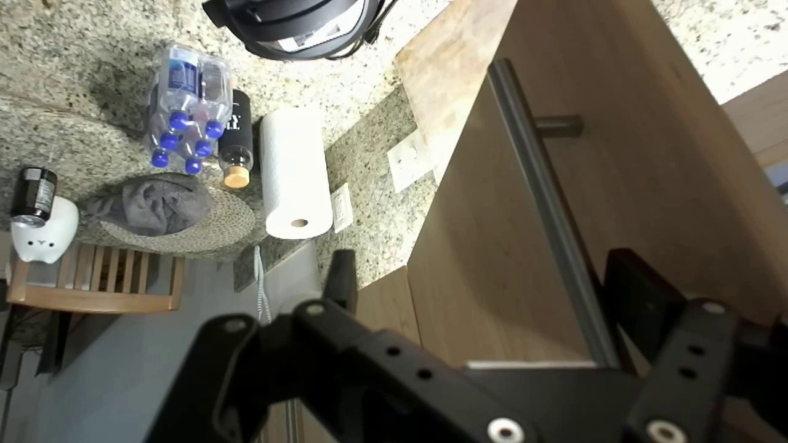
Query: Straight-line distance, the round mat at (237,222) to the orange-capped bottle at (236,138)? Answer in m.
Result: approximately 0.393 m
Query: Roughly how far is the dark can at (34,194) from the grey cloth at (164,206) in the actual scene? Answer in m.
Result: approximately 0.240 m
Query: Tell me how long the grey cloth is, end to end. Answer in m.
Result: approximately 0.321 m
